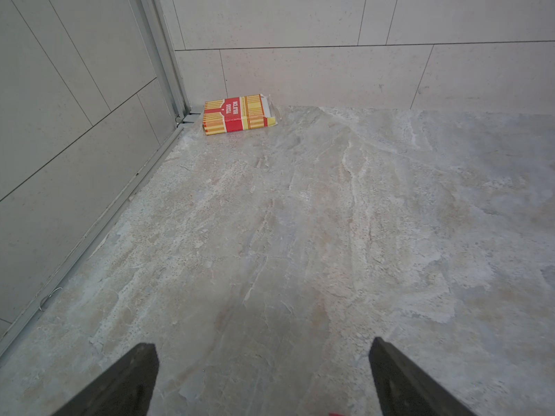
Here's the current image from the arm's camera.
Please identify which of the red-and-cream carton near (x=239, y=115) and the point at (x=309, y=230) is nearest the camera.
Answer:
It looks like the point at (x=309, y=230) is nearer.
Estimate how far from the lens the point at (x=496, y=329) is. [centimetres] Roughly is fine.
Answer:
16 centimetres, roughly.
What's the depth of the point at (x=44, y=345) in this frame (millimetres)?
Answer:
It's roughly 160 millimetres from the lens.
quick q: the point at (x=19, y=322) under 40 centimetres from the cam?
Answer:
Yes.
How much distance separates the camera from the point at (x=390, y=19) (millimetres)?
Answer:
316 millimetres.
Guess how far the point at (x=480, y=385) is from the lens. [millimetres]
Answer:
About 140 millimetres.
